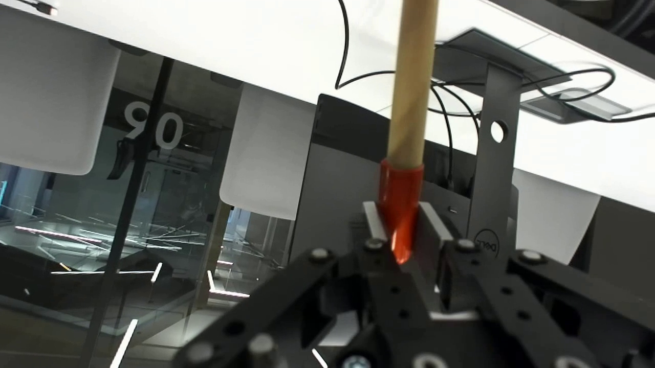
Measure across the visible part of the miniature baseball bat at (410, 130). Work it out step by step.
True size ≈ 1.5 cm
Edges: (389, 129), (424, 132)
Apparent size = sqrt((424 - 389)^2 + (132 - 129)^2) = 35 px
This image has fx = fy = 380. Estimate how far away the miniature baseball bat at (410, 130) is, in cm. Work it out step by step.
Distance = focal length * true size / apparent size = 380 * 1.5 / 35 = 16.3 cm
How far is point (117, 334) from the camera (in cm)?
465.0
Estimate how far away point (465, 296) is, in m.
0.11
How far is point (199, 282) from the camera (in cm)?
516.2
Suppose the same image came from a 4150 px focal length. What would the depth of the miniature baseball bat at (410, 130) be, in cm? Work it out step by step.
Distance = focal length * true size / apparent size = 4150 * 1.5 / 35 = 177.9 cm
